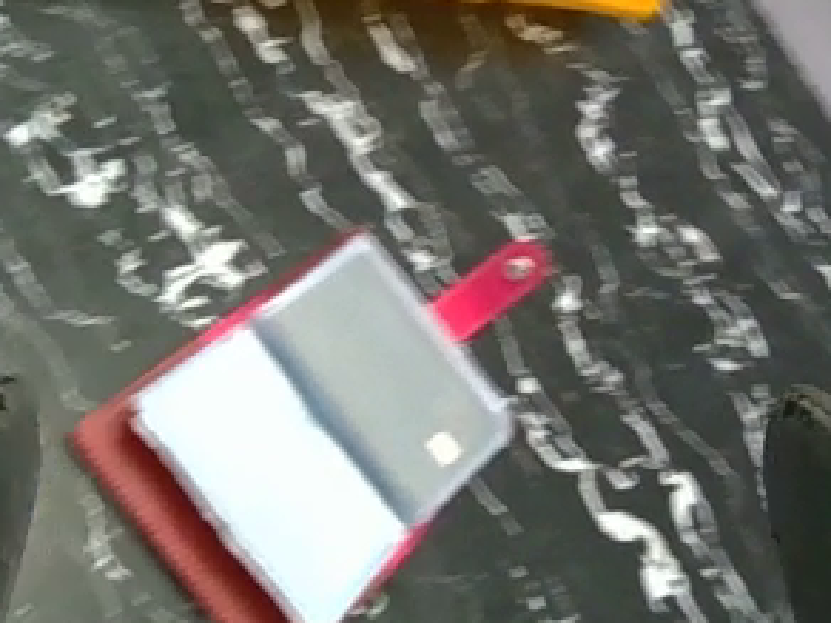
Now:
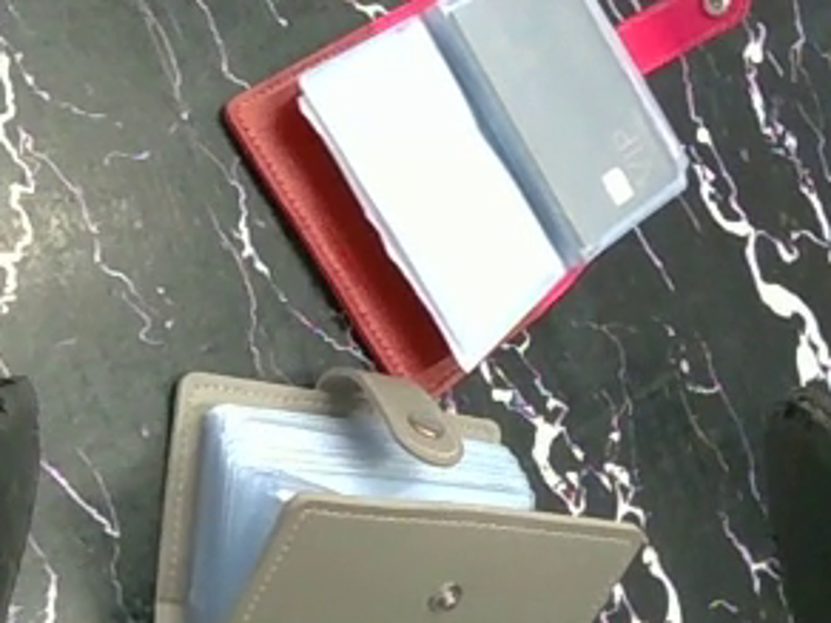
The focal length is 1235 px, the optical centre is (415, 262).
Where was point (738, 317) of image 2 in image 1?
[582, 548]
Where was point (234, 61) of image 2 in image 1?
[76, 389]
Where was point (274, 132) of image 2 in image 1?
[117, 448]
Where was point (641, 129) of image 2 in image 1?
[460, 393]
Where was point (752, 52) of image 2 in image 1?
[564, 303]
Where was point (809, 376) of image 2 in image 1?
[658, 594]
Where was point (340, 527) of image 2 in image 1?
out of view
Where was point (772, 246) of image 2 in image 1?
[604, 477]
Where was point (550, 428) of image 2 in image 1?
out of view
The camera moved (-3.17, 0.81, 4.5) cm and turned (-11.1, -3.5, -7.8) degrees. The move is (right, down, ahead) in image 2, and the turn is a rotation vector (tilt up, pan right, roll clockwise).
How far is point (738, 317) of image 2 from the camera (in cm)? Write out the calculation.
In image 1: (582, 548)
Lens distortion: small
Without the rotation = (582, 548) rotated by (11.1, 3.5, 7.8) degrees = (630, 330)
Shift in x = 630 - 738 = -108 px
Pixels from centre = 630 - 415 = 215 px
Depth = (focal length × move right - pixels from centre × move ahead) / shift = (1235 × (-3.17) - 215 × 4.5) / (-108) = (-3914.95 - 967.5) / (-108) = -4882.45 / (-108) = 45.2 cm
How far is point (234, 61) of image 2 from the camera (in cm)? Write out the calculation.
In image 1: (76, 389)
Lens distortion: small
Without the rotation = (76, 389) rotated by (11.1, 3.5, 7.8) degrees = (158, 108)
Shift in x = 158 - 234 = -76 px
Pixels from centre = 158 - 415 = -257 px
Depth = (focal length × move right - pixels from centre × move ahead) / shift = (1235 × (-3.17) - (-257) × 4.5) / (-76) = (-3914.95 - (-1156.5)) / (-76) = -2758.45 / (-76) = 36.3 cm
